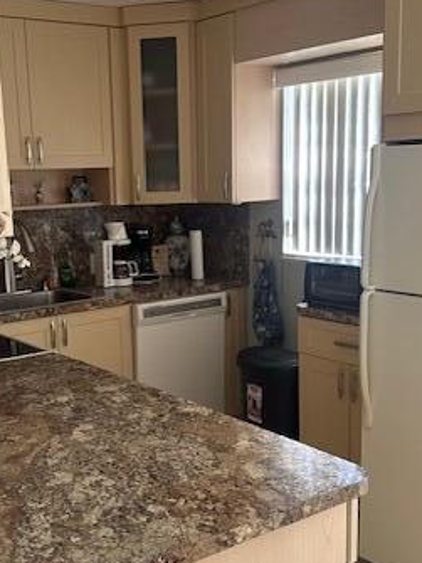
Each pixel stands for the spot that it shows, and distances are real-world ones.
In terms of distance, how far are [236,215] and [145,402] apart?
2.45 meters

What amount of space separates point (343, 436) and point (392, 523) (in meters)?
0.56

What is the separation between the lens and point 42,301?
3.95m

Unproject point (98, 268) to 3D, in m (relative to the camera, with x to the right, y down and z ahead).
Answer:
(-0.62, -0.07, 4.09)

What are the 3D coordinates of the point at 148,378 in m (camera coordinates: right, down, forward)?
(-0.32, 0.50, 3.81)

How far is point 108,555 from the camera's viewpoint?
1154 mm

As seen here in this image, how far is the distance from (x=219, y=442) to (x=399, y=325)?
3.91 feet

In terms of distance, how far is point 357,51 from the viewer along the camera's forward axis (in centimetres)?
348

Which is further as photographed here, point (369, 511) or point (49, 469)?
point (369, 511)

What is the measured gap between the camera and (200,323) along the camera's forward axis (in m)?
3.99

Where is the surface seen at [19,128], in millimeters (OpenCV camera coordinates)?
(-935, -745, 3604)

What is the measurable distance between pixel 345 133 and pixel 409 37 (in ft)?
3.62

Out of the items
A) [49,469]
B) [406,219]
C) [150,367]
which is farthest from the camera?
[150,367]

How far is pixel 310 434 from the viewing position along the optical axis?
3433mm

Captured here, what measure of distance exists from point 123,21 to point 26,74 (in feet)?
2.06

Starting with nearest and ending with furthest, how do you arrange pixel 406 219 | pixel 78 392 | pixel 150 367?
pixel 78 392 < pixel 406 219 < pixel 150 367

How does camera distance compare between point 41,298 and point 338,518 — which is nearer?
point 338,518

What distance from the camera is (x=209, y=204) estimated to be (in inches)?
171

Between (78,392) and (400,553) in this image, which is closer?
(78,392)

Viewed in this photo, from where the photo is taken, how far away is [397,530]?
2.74m

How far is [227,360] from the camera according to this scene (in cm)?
412

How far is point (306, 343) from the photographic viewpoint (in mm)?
3382

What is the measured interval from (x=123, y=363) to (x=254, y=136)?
52.7 inches
